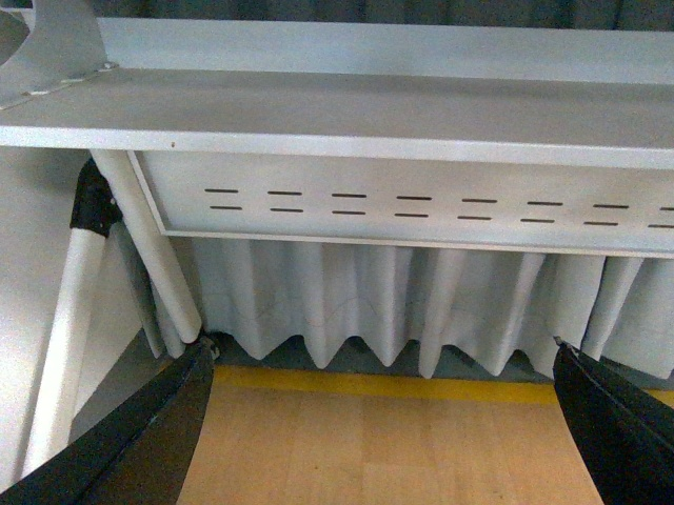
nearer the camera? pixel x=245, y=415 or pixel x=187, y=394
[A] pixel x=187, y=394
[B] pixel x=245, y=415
A
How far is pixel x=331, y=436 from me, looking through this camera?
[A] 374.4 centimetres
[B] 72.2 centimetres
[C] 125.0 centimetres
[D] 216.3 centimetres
B
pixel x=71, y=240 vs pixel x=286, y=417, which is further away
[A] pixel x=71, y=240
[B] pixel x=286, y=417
B
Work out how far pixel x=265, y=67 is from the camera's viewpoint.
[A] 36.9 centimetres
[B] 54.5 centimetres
B
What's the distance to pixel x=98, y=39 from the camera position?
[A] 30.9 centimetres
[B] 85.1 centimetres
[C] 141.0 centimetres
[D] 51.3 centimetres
D
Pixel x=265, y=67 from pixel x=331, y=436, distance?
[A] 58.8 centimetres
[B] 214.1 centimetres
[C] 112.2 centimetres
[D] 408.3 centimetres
A
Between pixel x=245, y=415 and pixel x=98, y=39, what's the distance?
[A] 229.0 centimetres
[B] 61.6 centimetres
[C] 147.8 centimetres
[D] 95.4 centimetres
B
